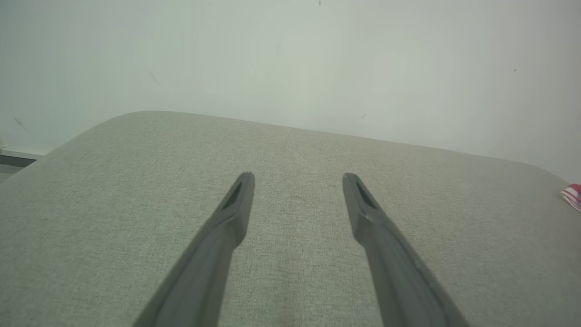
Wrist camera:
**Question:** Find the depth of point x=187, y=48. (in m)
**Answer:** 0.539

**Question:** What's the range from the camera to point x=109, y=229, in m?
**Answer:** 0.202

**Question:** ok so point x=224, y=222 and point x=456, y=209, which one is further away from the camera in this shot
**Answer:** point x=456, y=209

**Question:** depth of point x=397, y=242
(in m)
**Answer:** 0.069

